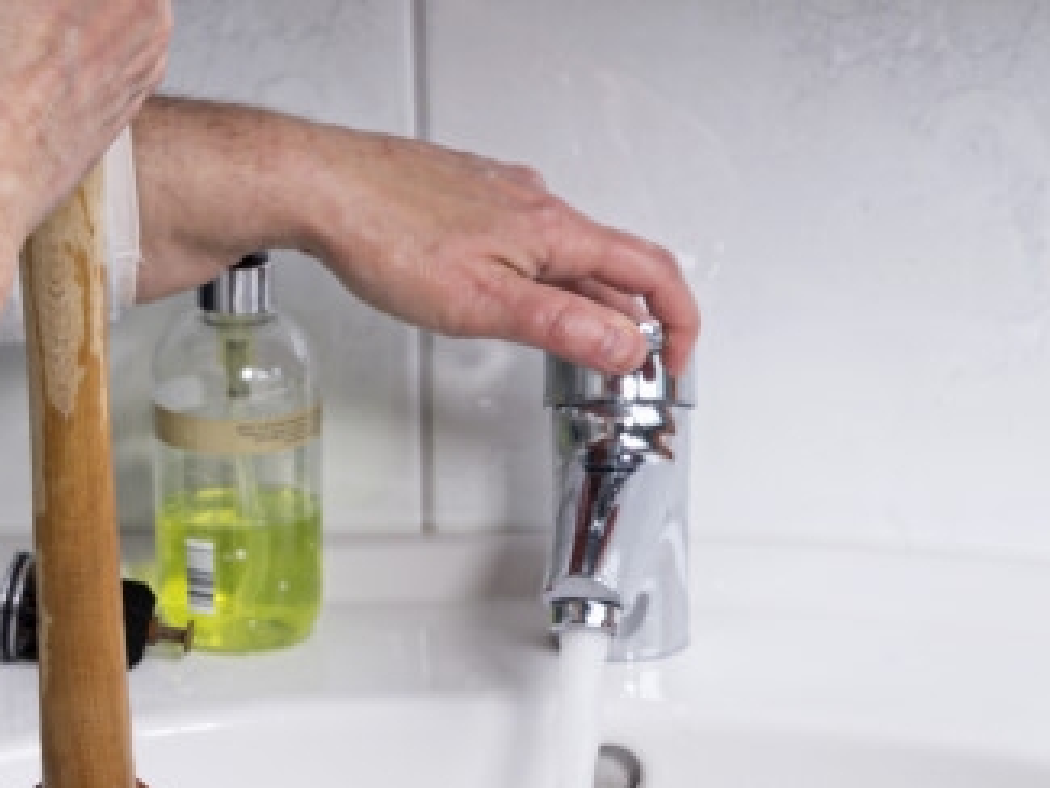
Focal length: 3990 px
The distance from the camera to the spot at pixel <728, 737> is 60.1 inches.
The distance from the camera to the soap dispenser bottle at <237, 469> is 61.9 inches.
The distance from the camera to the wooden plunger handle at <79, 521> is 48.2 inches.
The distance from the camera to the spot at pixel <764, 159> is 62.4 inches.
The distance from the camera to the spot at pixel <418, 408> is 64.5 inches.
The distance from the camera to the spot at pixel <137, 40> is 49.6 inches.
